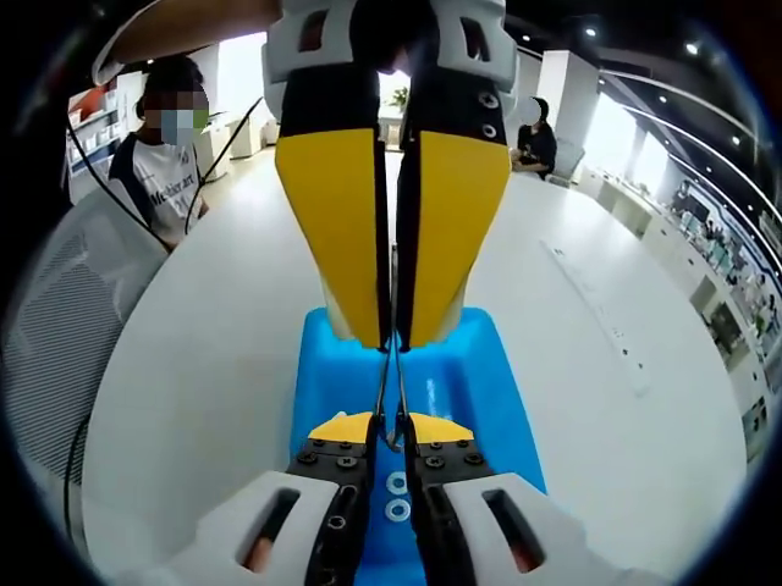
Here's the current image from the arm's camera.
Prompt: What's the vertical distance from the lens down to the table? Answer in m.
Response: 0.173

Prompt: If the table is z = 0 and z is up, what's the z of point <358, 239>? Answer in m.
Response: 0.145

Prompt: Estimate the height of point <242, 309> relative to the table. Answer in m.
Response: 0.000

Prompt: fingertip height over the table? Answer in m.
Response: 0.041

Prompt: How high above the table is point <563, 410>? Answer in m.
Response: 0.000

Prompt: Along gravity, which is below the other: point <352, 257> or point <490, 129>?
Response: point <352, 257>

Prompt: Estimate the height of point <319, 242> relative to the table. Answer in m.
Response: 0.144

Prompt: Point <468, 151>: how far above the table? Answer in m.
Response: 0.163

